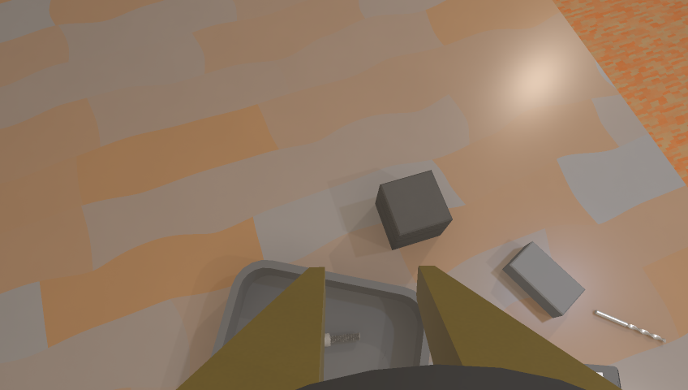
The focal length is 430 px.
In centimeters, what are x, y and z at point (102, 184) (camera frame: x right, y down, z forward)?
(-20.9, -0.9, 37.5)

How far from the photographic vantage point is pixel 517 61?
438 mm

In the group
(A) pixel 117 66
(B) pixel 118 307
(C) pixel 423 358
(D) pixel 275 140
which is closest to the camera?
(C) pixel 423 358

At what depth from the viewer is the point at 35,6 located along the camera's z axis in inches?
17.64

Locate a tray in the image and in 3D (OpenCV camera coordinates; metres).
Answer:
(346, 313), at (0.002, 0.092, 0.337)

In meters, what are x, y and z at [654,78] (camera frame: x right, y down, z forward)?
(1.123, -0.421, 1.567)

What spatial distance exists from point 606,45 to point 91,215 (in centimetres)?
182.7

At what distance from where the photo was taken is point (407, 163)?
1.282 ft

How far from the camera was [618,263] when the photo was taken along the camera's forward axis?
14.20 inches

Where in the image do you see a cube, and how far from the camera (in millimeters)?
(412, 210), 327 millimeters

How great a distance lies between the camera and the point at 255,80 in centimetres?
42.1

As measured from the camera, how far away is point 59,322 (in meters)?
0.331

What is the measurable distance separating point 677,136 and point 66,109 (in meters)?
1.765

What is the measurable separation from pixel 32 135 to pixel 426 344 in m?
0.385

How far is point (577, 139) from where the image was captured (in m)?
0.405

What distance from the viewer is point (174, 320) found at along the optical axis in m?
0.334

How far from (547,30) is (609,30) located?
4.936 feet

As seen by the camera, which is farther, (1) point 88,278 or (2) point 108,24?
(2) point 108,24

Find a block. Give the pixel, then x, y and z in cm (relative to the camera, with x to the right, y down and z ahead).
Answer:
(543,279), at (15.5, 6.6, 33.6)

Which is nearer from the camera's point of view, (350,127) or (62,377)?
(62,377)
